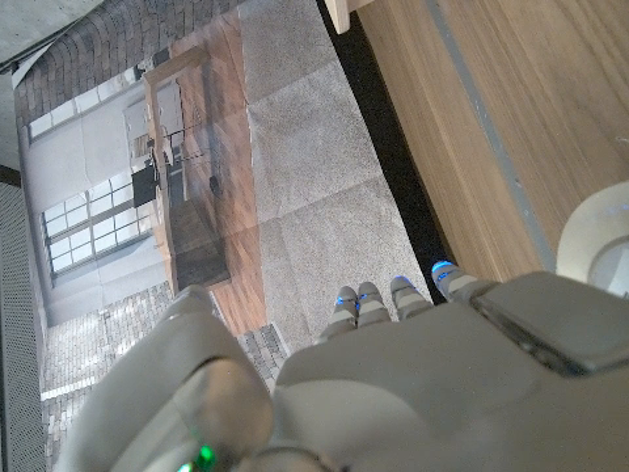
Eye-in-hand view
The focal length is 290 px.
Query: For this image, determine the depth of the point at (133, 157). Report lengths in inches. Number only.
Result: 24.0
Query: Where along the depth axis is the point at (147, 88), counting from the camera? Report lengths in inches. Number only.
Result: 25.2
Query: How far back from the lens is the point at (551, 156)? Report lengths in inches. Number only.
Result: 8.6
